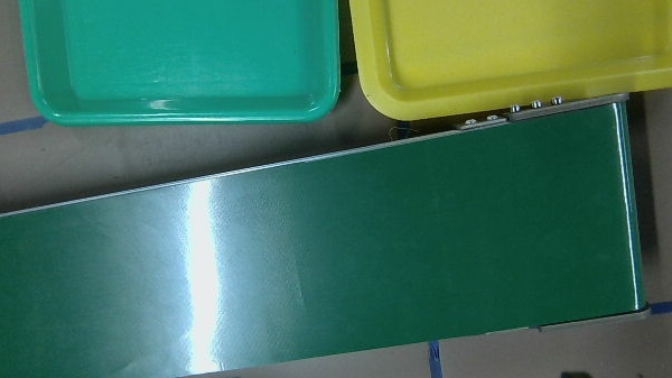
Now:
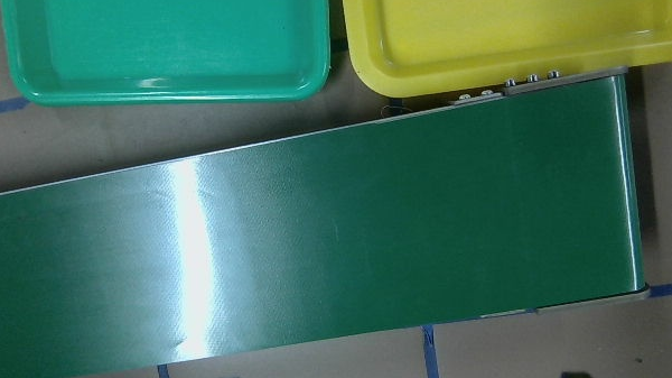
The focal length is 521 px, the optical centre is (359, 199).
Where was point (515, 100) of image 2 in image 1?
[520, 126]
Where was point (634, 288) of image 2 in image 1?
[635, 307]
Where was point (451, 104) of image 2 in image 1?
[458, 129]
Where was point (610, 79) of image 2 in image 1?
[612, 105]
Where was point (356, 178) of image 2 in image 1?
[365, 200]
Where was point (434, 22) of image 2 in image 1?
[441, 47]
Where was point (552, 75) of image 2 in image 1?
[555, 102]
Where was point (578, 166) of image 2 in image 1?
[581, 189]
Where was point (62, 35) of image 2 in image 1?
[80, 57]
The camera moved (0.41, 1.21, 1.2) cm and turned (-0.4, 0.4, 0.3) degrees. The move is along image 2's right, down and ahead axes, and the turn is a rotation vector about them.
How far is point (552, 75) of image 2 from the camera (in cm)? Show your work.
In image 1: (555, 102)
Lens distortion: small
Corrected for the turn = (555, 102) rotated by (0.4, -0.4, -0.3) degrees = (551, 97)
Shift in y = 97 - 75 = 22 px
Pixels from centre = 97 - 199 = -102 px
Depth = (focal length * move down - pixels from centre * move ahead) / shift = (521 * 1.21 - (-102) * 1.2) / 22 = (630.41 - (-122.4)) / 22 = 752.81 / 22 = 34.2 cm
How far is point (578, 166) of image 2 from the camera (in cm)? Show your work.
In image 1: (581, 189)
Lens distortion: small
Corrected for the turn = (581, 189) rotated by (0.4, -0.4, -0.3) degrees = (577, 184)
Shift in y = 184 - 166 = 18 px
Pixels from centre = 184 - 199 = -15 px
Depth = (focal length * move down - pixels from centre * move ahead) / shift = (521 * 1.21 - (-15) * 1.2) / 18 = (630.41 - (-18)) / 18 = 648.41 / 18 = 36.0 cm
